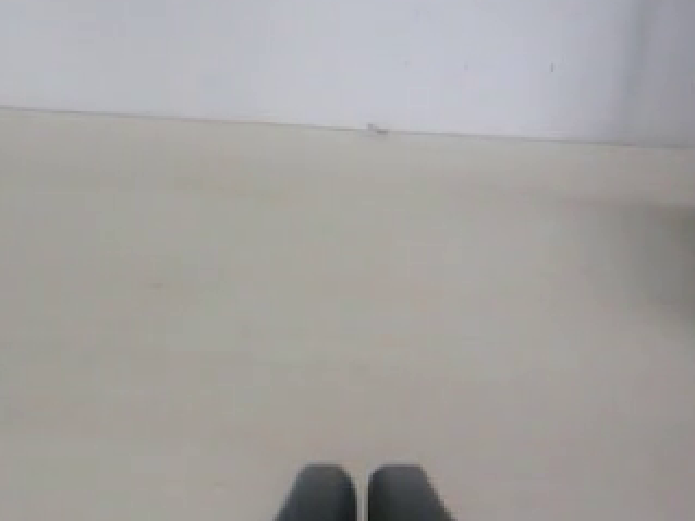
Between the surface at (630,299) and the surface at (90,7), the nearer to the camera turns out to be the surface at (630,299).
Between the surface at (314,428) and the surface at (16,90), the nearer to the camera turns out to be the surface at (314,428).
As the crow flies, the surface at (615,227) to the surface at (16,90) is 39 centimeters.
